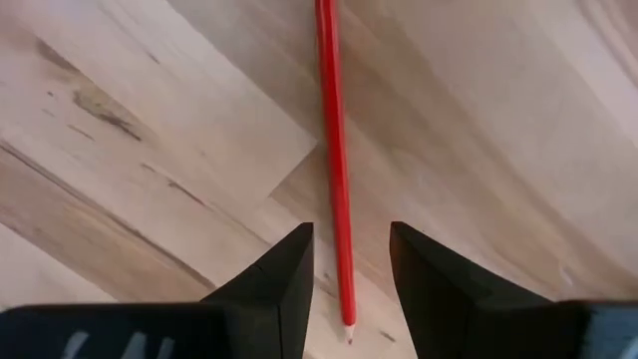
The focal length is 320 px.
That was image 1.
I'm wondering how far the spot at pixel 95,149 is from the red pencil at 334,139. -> Roughly 103mm.
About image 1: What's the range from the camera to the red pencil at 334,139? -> It's 129mm away.
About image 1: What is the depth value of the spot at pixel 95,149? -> The spot at pixel 95,149 sits about 137mm away.
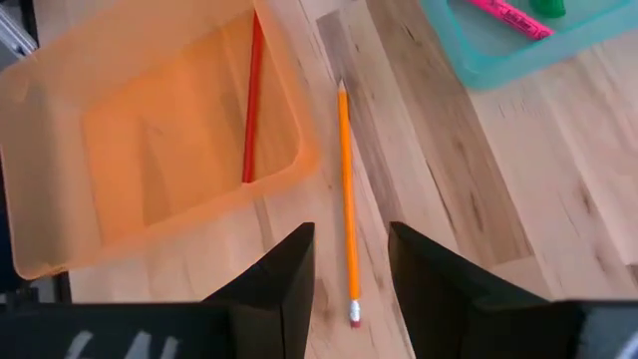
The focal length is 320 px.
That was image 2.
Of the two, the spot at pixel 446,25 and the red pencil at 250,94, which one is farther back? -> That's the red pencil at 250,94.
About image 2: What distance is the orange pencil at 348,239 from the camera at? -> Its depth is about 243mm.
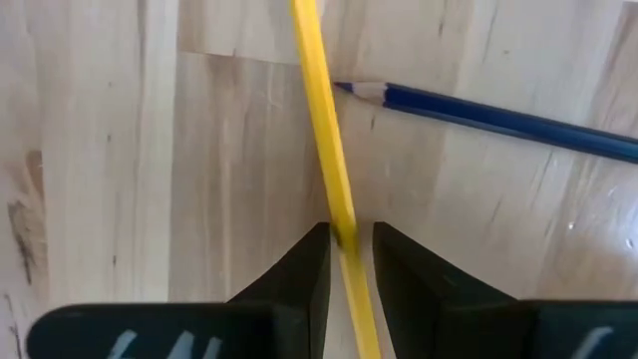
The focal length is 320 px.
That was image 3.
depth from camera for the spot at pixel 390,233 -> Estimated at 94mm.
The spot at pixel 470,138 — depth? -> The depth is 107mm.
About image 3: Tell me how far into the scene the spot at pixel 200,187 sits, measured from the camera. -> Approximately 110mm.
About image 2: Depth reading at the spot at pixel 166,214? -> It's 298mm away.
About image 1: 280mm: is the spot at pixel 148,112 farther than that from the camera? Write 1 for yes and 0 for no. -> 0
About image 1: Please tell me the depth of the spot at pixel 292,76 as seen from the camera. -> I'd say 124mm.
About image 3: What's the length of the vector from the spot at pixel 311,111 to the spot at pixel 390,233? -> Just about 45mm.
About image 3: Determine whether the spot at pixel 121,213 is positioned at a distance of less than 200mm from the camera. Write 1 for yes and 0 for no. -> 1
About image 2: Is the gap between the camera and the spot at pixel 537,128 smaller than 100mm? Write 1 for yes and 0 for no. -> 0
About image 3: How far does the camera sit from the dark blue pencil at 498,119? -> About 103mm.
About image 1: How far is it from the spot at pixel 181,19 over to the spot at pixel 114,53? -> Approximately 30mm.
